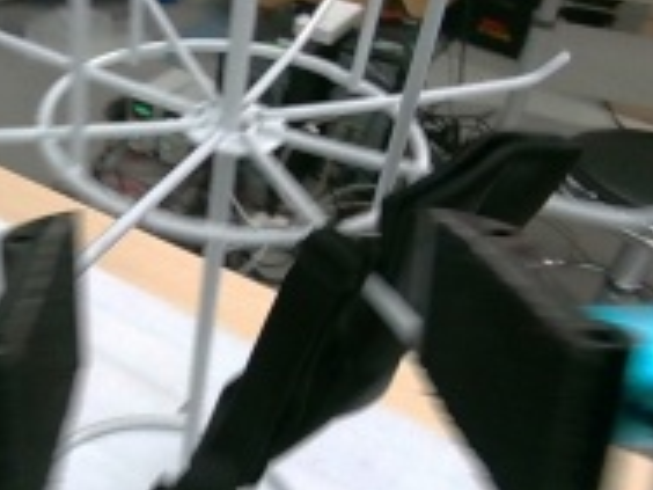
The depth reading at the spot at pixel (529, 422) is 84 millimeters.
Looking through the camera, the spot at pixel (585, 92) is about 1833 millimeters away.
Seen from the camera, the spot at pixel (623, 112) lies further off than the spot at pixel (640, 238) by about 839 millimeters.
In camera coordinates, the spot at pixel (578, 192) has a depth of 1180 millimeters.
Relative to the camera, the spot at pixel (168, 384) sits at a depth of 380 millimeters.
